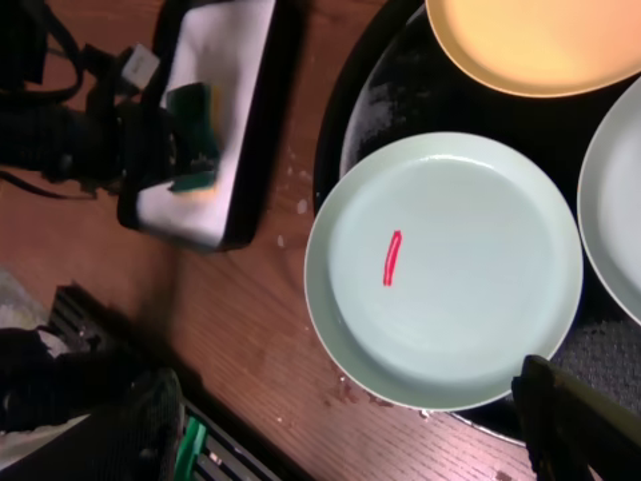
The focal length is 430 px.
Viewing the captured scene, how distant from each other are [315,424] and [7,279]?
26.83 inches

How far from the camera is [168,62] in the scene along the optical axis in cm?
50.5

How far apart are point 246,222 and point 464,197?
205 mm

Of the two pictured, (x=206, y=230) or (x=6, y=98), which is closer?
(x=6, y=98)

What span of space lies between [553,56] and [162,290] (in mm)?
444

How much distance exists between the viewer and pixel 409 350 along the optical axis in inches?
11.88

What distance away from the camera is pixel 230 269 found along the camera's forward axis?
17.50 inches

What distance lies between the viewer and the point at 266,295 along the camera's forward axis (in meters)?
0.413

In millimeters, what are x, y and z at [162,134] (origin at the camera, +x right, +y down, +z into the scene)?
(-136, -92, 378)

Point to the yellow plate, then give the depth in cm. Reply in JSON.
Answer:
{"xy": [569, 42], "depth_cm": 26.3}

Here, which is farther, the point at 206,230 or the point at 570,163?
the point at 206,230

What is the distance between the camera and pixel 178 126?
15.64 inches

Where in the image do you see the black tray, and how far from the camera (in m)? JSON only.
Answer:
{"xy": [375, 80], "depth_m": 0.354}

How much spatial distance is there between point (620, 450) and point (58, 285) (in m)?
0.716

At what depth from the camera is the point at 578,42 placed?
0.855 feet

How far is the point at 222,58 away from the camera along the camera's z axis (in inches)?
18.06

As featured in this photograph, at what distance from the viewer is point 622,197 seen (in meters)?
0.240

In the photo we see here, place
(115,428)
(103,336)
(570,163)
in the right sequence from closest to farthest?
1. (115,428)
2. (570,163)
3. (103,336)

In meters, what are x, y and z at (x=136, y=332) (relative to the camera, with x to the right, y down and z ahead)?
(-0.220, 0.110, 0.529)
